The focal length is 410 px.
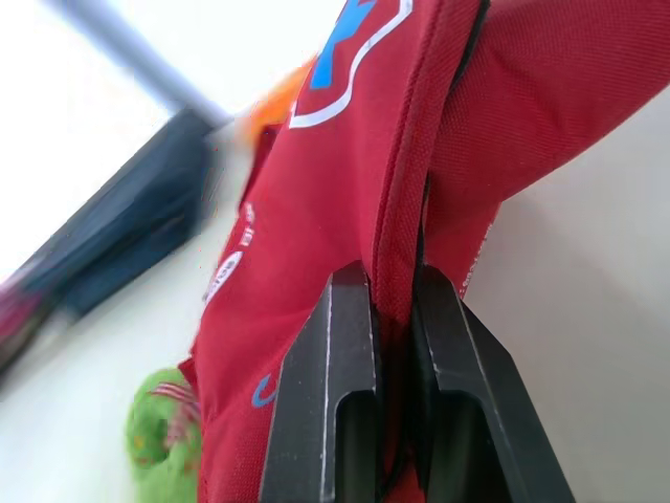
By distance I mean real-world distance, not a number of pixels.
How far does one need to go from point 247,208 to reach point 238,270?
0.120 ft

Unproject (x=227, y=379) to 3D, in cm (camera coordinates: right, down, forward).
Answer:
(-3.5, 4.1, 13.1)

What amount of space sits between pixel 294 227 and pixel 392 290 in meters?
0.074

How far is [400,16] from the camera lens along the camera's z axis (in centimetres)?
10.3

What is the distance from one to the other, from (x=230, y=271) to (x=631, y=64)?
145 millimetres

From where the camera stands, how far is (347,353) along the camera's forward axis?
6.1 cm

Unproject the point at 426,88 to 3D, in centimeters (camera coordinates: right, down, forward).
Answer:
(1.6, -2.8, 7.0)

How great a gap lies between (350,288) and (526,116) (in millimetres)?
52

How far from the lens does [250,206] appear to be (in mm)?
183

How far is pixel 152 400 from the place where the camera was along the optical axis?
0.223 meters

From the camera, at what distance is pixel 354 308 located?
0.067 meters

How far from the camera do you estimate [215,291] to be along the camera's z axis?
0.172m

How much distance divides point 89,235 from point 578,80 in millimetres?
420

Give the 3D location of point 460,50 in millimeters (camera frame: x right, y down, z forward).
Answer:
(22, -35, 71)

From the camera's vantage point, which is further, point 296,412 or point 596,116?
point 596,116

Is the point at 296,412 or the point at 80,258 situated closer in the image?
the point at 296,412

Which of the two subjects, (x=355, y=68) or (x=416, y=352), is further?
(x=355, y=68)

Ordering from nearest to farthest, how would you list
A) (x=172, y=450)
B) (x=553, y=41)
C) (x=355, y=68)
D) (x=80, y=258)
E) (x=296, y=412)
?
(x=296, y=412) < (x=553, y=41) < (x=355, y=68) < (x=172, y=450) < (x=80, y=258)

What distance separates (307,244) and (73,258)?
36.3cm

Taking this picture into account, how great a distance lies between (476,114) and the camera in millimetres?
80

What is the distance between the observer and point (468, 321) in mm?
66

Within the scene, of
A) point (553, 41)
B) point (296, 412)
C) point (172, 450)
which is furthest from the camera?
point (172, 450)

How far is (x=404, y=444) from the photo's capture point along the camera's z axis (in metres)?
0.070
